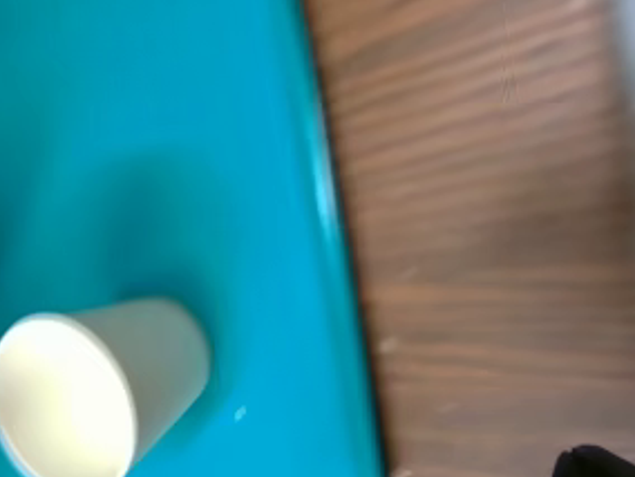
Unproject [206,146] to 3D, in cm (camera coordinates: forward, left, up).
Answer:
(34.0, 5.3, 4.3)

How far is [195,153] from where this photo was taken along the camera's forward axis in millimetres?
343

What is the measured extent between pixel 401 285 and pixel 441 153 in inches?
2.32

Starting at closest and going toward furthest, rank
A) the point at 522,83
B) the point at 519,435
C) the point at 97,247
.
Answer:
the point at 522,83 → the point at 519,435 → the point at 97,247

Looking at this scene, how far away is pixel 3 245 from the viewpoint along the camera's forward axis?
398mm

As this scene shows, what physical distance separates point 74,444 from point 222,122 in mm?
157

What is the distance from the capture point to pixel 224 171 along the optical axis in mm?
339

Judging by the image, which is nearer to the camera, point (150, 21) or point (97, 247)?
point (150, 21)

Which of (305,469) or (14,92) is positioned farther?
(14,92)

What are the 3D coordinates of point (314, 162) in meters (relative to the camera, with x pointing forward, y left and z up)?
(0.314, 0.003, 0.033)

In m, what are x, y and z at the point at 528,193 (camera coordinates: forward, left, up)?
(0.298, -0.081, 0.018)

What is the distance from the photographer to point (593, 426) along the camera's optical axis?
305mm

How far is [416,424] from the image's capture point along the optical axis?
0.33 m

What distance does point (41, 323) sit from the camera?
0.933 ft

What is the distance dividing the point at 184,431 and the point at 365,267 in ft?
0.43

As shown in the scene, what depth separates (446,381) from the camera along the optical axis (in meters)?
0.32

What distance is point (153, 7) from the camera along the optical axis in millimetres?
339

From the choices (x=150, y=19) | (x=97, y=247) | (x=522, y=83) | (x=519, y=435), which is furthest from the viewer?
(x=97, y=247)

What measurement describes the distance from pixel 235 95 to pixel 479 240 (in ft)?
0.41

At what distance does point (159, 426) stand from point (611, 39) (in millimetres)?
230

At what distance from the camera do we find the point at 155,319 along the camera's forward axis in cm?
32.9

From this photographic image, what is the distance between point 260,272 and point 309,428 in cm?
7.6

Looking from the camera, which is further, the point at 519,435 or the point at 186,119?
the point at 186,119
